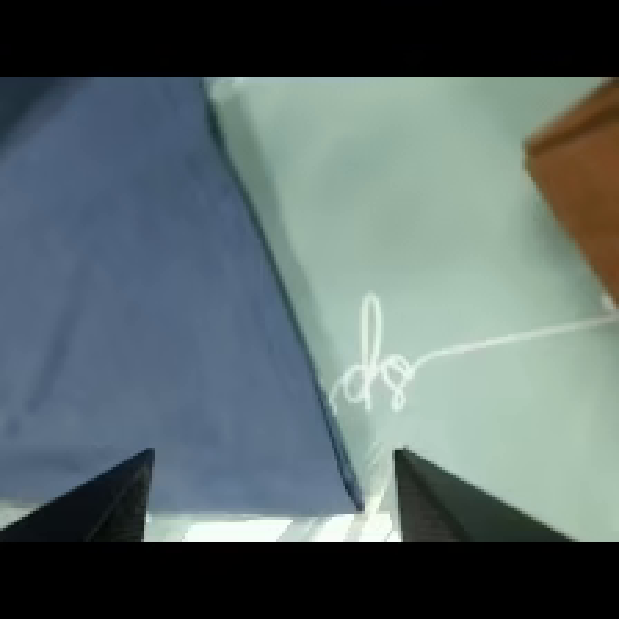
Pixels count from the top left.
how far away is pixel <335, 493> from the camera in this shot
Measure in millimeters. 276 mm
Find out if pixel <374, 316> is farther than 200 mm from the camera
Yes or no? yes
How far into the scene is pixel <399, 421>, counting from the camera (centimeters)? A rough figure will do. 25 cm
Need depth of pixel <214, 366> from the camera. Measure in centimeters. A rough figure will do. 29 cm
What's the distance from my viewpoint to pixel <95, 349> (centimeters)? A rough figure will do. 32 cm
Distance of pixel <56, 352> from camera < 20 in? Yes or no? yes
